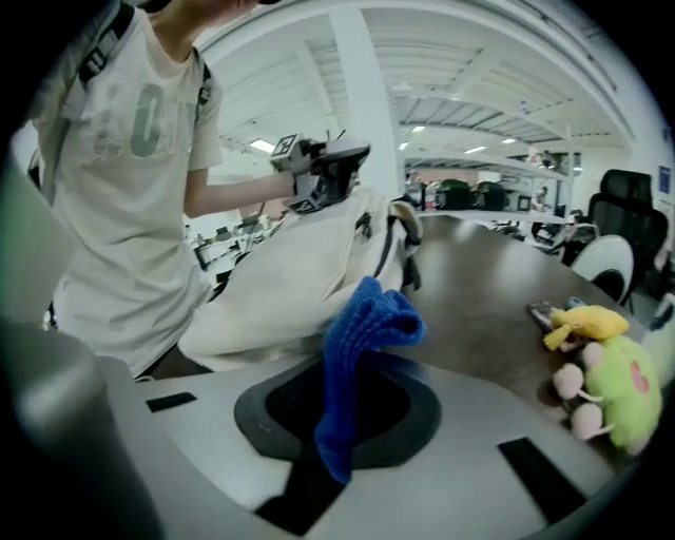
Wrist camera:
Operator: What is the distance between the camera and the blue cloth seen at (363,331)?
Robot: around 0.086 m
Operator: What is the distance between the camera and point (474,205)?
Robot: around 1.067 m
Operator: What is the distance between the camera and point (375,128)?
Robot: around 0.715 m
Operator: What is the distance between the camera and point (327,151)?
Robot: around 0.234 m
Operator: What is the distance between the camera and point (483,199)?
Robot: around 0.988 m
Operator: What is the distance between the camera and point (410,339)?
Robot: around 0.085 m
